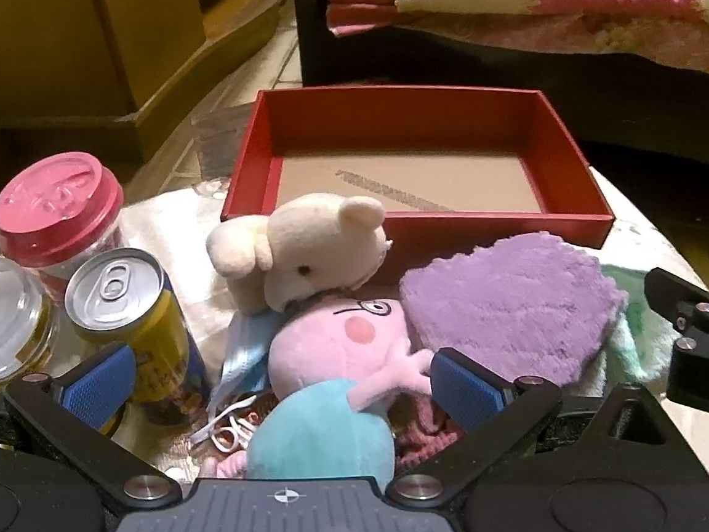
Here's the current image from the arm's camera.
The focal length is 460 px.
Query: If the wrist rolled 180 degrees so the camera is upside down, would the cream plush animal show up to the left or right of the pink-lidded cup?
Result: left
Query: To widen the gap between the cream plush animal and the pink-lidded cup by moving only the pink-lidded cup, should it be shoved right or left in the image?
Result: left
